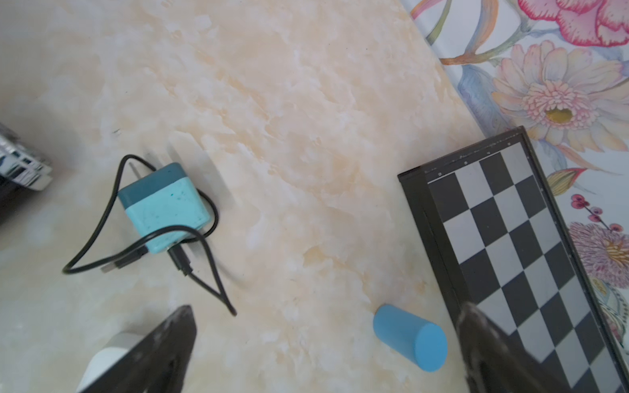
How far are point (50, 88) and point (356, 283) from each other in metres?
0.275

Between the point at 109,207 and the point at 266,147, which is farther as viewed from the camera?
the point at 266,147

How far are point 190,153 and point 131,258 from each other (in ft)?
0.263

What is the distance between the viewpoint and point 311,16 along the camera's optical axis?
0.272 meters

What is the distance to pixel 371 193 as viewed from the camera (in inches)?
10.47

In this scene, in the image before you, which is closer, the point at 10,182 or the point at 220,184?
the point at 10,182

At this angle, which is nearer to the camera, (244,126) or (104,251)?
(104,251)

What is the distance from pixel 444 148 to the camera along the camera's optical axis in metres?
0.304

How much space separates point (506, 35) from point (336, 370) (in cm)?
36.0

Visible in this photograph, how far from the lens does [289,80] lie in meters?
0.253

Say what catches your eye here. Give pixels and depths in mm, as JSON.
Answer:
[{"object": "blue cylinder", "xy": [410, 337], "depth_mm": 203}, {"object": "teal charger", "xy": [165, 208], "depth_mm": 182}]

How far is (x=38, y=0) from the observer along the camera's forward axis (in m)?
0.199

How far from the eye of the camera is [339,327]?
238 millimetres

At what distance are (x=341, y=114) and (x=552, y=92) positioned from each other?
9.20 inches

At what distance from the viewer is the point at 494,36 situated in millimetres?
285

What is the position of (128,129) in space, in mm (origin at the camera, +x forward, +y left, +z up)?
(207, 141, 49)

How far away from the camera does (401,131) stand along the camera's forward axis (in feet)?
0.944

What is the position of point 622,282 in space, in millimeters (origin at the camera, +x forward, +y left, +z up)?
(327, -384, -99)
